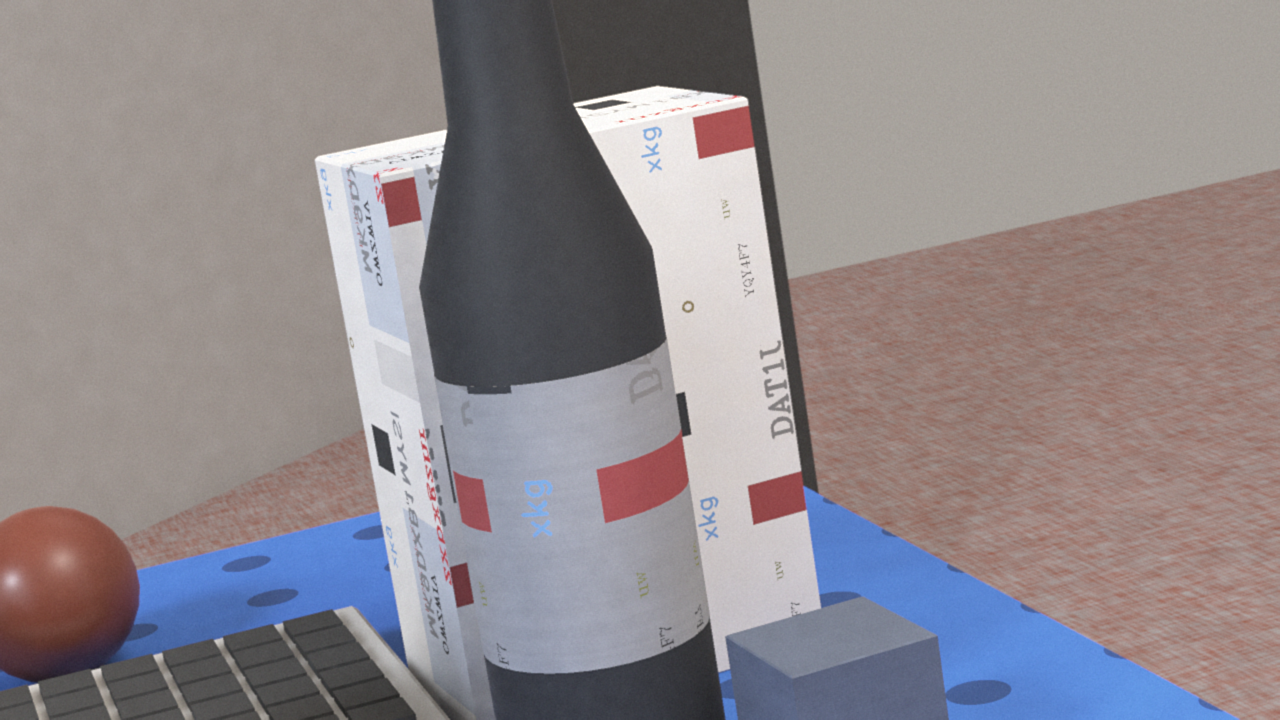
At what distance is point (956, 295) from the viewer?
513.9 centimetres

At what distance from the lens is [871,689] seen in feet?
2.022

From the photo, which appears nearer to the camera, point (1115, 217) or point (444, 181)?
point (444, 181)

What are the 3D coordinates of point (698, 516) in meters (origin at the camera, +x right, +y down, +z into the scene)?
(0.017, 0.045, 0.722)

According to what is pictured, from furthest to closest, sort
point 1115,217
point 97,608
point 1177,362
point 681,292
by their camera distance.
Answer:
point 1115,217, point 1177,362, point 97,608, point 681,292

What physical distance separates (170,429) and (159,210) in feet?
1.244

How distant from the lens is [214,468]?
4.477 metres

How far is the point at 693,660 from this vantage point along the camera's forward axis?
647 mm

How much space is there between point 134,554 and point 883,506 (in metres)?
1.266

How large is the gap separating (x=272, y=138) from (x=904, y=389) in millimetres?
1229

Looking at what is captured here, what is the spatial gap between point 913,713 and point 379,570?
1.009ft

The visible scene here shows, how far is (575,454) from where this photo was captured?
62.1 centimetres

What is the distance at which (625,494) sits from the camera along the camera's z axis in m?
0.627

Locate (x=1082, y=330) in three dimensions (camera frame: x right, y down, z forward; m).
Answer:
(0.819, -0.055, 4.688)

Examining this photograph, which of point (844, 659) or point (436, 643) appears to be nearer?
point (844, 659)

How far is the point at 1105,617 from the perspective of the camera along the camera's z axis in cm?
319.9

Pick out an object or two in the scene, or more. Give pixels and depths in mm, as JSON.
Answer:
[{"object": "ball", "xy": [62, 593], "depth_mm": 790}]

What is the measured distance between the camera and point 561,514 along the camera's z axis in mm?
624
